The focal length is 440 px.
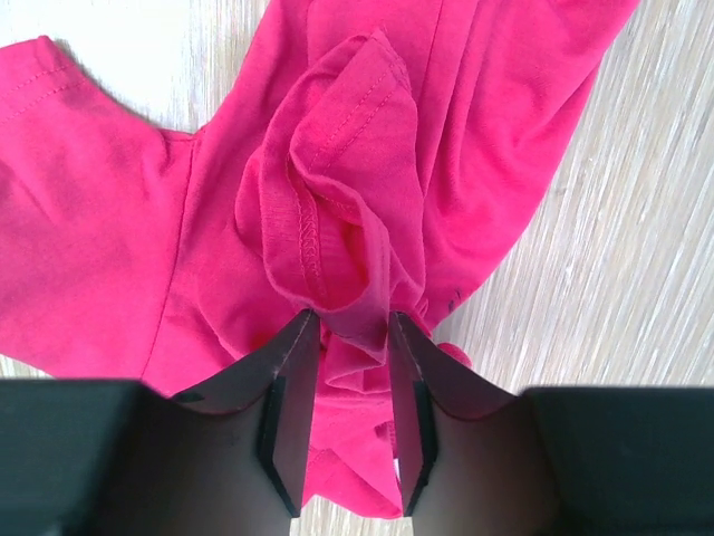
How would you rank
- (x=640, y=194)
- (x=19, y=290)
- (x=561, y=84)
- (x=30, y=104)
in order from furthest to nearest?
(x=640, y=194)
(x=561, y=84)
(x=19, y=290)
(x=30, y=104)

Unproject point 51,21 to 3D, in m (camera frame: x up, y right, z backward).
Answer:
(0.095, -0.118, -0.167)

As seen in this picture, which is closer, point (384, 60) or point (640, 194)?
point (384, 60)

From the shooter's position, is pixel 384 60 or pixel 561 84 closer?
pixel 384 60

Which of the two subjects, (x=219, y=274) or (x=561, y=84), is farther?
(x=561, y=84)

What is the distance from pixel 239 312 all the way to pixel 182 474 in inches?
4.98

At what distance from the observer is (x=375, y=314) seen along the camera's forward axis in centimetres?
15.3

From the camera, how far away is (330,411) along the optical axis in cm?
22.4

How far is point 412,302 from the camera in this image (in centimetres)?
20.3

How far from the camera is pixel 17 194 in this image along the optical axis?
17.7cm

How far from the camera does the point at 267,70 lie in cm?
17.9

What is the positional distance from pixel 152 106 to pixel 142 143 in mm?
18

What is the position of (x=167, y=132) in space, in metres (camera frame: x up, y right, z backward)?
(0.059, -0.083, -0.189)

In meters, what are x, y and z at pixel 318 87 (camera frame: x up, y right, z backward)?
(0.074, -0.017, -0.179)

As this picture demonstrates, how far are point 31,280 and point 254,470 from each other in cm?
17.6

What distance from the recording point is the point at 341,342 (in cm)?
16.8

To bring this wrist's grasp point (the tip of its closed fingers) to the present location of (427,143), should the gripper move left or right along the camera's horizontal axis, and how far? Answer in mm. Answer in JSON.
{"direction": "right", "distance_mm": 34}

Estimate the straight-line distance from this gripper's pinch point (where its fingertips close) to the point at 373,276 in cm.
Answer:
1.8

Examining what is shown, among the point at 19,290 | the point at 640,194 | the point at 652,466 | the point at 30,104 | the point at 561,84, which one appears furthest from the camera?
the point at 640,194

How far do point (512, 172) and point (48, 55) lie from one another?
0.213m

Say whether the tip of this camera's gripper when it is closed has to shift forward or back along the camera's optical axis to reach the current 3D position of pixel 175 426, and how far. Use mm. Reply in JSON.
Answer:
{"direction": "back", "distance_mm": 108}

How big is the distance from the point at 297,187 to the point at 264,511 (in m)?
0.120

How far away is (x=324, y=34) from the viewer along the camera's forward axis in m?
0.176

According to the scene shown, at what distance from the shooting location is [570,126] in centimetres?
23.0

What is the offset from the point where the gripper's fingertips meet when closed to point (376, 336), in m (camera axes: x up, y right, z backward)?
(-0.007, 0.009, -0.008)

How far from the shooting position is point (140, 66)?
0.589 ft

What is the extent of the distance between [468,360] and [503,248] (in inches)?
2.60
